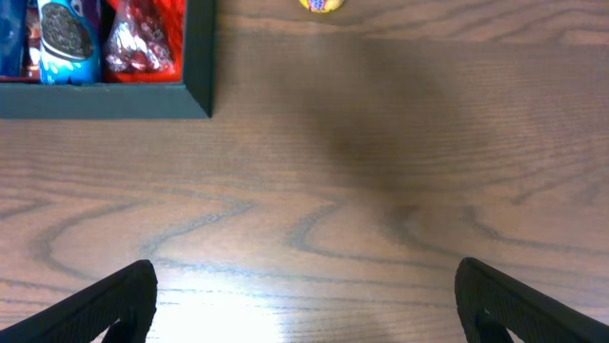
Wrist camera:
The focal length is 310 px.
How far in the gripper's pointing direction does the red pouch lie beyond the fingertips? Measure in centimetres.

22.1cm.

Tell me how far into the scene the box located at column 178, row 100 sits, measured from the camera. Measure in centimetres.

25.9cm.

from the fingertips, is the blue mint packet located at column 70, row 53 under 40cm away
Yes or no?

Yes.

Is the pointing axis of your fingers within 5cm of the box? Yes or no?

No.

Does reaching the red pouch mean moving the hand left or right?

Left.

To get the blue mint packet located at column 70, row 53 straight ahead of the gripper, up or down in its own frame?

Up.

